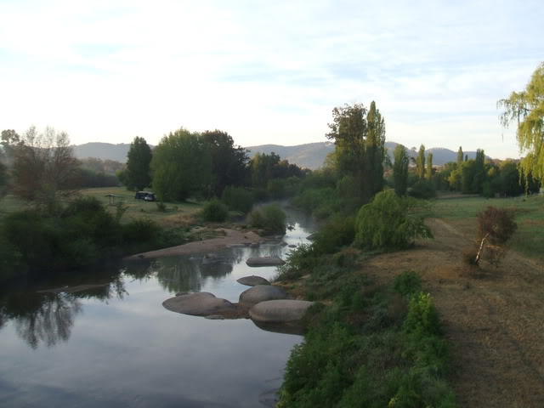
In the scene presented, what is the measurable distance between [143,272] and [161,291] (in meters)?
5.40

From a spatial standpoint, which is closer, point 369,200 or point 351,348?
point 351,348

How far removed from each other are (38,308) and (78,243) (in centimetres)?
954

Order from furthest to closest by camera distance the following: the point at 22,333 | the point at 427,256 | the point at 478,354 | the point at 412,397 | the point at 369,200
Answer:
the point at 369,200 → the point at 427,256 → the point at 22,333 → the point at 478,354 → the point at 412,397

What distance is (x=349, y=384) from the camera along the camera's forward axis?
10961 millimetres

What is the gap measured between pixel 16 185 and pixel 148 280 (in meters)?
13.9

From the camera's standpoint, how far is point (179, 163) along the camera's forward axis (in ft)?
227

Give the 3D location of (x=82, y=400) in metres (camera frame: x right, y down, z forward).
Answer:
(-4.70, 4.86, 13.31)

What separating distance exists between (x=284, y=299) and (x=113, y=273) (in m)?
13.6

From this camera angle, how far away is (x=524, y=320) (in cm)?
1375

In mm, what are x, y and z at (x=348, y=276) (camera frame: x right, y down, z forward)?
(3195, 3053, 22625)

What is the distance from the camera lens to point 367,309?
17.1 meters

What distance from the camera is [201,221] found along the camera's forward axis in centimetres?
5469

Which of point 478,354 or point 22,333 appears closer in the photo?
point 478,354

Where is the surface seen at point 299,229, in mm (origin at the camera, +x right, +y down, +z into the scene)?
(2906, 2637, 56656)

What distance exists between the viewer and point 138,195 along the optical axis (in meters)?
69.4

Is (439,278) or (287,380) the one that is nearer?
(287,380)

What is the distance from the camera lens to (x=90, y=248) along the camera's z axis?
3281cm

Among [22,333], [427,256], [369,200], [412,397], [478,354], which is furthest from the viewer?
[369,200]

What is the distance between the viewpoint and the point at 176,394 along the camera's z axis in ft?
44.4

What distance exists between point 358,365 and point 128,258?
26442 mm

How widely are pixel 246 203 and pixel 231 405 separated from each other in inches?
2153

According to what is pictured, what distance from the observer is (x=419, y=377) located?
385 inches
